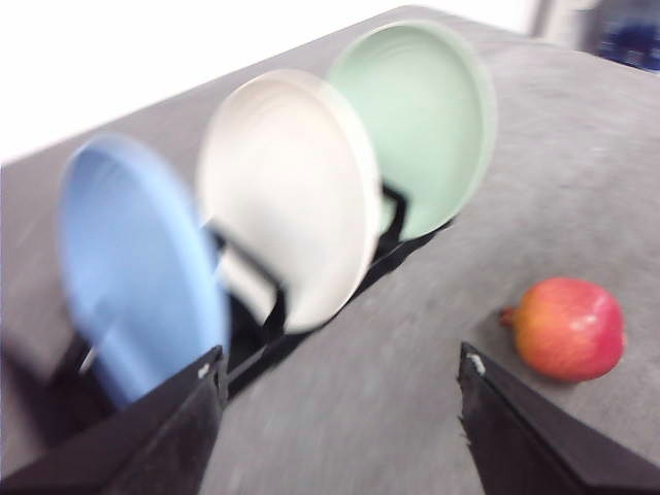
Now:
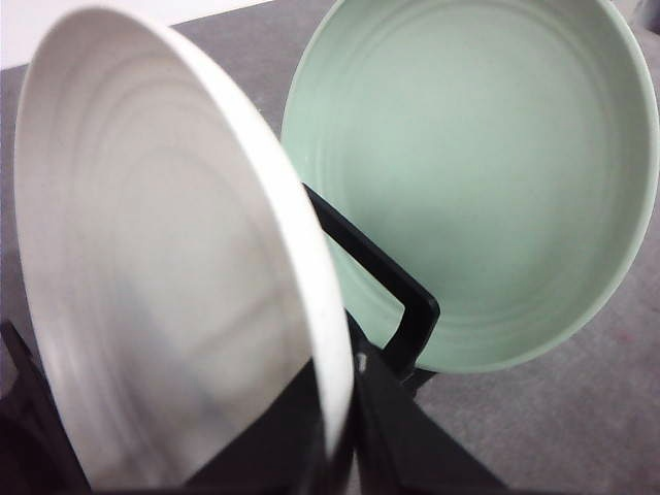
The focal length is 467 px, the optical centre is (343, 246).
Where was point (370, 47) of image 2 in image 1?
[355, 80]
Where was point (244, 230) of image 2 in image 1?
[320, 155]
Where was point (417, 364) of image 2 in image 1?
[402, 238]
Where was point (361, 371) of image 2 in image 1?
on the gripper
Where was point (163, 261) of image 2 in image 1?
[280, 183]
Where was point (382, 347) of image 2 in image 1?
[382, 234]
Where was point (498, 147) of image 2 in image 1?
[426, 120]
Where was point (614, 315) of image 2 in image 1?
[515, 213]
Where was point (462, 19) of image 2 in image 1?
[399, 60]
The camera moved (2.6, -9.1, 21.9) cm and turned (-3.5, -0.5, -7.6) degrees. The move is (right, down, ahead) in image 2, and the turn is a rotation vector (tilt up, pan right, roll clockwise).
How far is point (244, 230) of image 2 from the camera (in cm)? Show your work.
Same point in image 1: (320, 155)
Lens distortion: small
Corrected for the turn = (320, 155) rotated by (3.5, 0.5, 7.6) degrees = (338, 123)
Disparity in y = 123 - 230 = -107 px
Pixels from centre = 123 - 246 = -123 px
Depth = (focal length × move down - pixels from centre × move ahead) / disparity = (467 × (-9.1) - (-123) × 21.9) / (-107) = (-4249.7 - (-2693.7)) / (-107) = -1556 / (-107) = 14.5 cm
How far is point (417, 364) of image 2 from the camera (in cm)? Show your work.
Same point in image 1: (402, 238)
Lens distortion: small
Corrected for the turn = (402, 238) rotated by (3.5, 0.5, 7.6) degrees = (409, 218)
Disparity in y = 218 - 364 = -146 px
Pixels from centre = 218 - 246 = -28 px
Depth = (focal length × move down - pixels from centre × move ahead) / disparity = (467 × (-9.1) - (-28) × 21.9) / (-146) = (-4249.7 - (-613.2)) / (-146) = -3636.5 / (-146) = 24.9 cm
